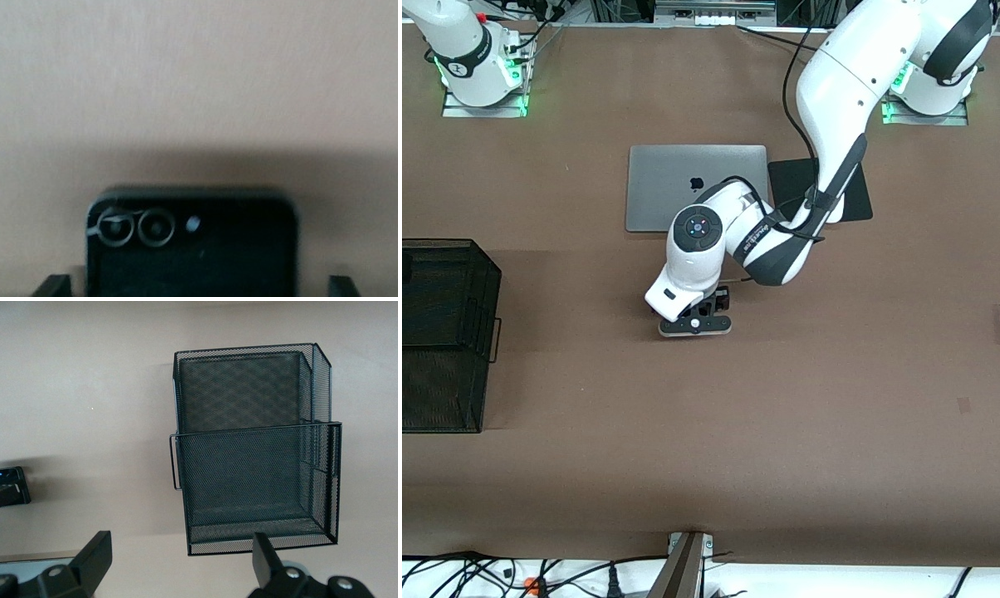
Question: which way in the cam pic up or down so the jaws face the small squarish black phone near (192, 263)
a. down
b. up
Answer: b

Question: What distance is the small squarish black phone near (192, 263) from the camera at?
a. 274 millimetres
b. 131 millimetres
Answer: b

